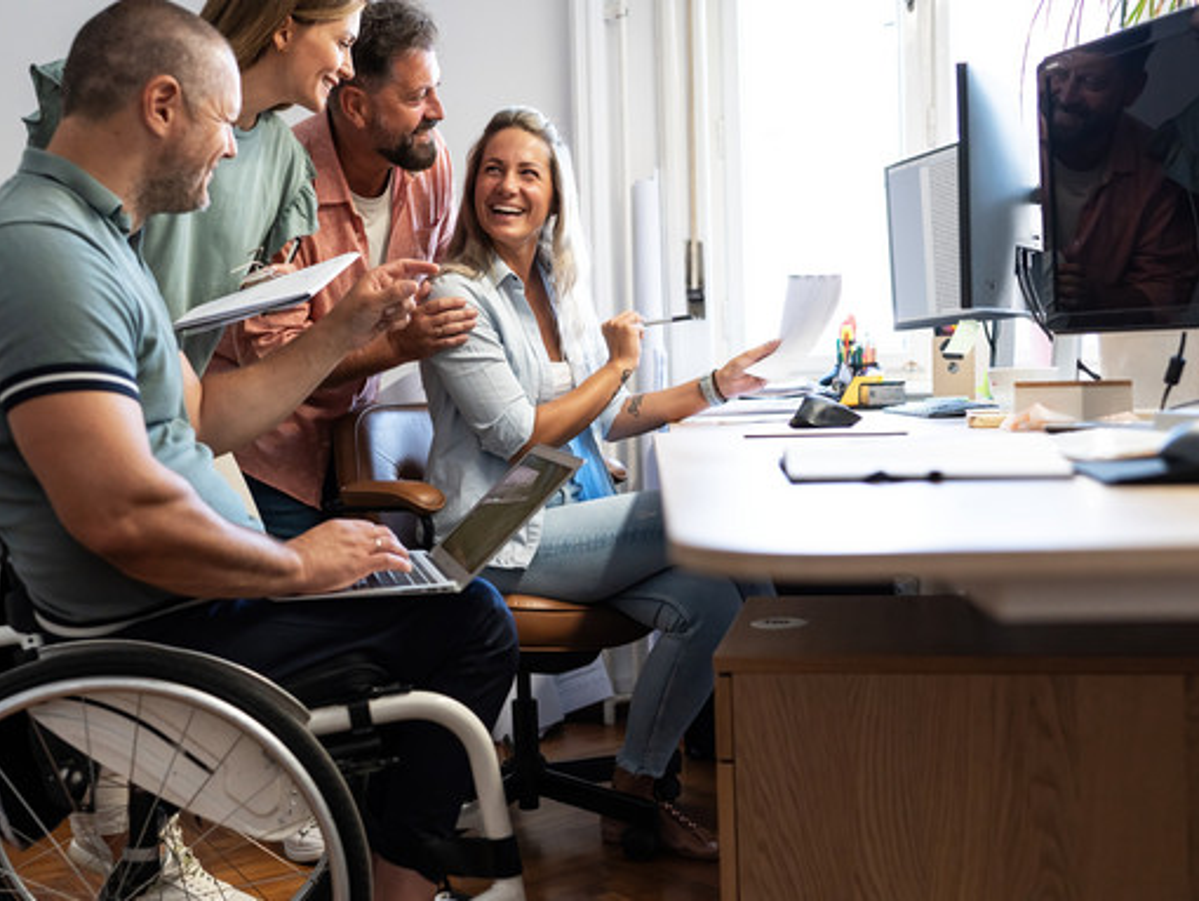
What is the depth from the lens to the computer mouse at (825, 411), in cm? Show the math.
Edges: (792, 416), (861, 417)
Real span parallel to the image plane ≈ 9.6 cm
Apparent span = √((861 − 792)² + (417 − 416)²) = 69 px
Focal length ≈ 1480 px
Distance from the camera = focal length × real span ÷ apparent span = 1480 × 9.6 ÷ 69 = 205.9 cm
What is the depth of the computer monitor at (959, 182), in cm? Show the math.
Edges: (958, 63), (968, 318)
Real span parallel to the image plane ≈ 38.4 cm
Apparent span = √((968 − 958)² + (318 − 63)²) = 255 px
Distance from the camera = focal length × real span ÷ apparent span = 1480 × 38.4 ÷ 255 = 222.9 cm
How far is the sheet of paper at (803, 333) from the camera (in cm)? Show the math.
Edges: (821, 273), (781, 379)
Real span parallel to the image plane ≈ 18.7 cm
Apparent span = √((821 − 781)² + (379 − 273)²) = 113 px
Distance from the camera = focal length × real span ÷ apparent span = 1480 × 18.7 ÷ 113 = 244.9 cm
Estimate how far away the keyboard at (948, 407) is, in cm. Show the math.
Edges: (885, 408), (998, 407)
Real span parallel to the image plane ≈ 16.8 cm
Apparent span = √((998 − 885)² + (408 − 407)²) = 113 px
Distance from the camera = focal length × real span ÷ apparent span = 1480 × 16.8 ÷ 113 = 220.0 cm
